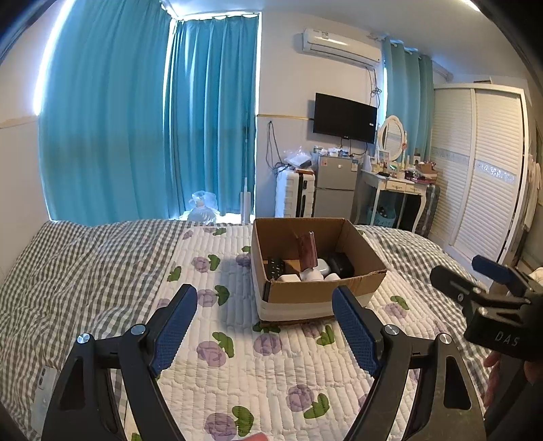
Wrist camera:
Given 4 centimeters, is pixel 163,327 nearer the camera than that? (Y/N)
N.

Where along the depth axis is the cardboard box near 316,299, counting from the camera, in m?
~0.298 meters.

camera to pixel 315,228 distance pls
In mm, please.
~461 millimeters.

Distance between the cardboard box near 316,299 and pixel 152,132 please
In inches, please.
~73.9 inches.

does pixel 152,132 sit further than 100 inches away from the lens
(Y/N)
N.

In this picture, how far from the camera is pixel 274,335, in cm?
~31.9 centimeters.

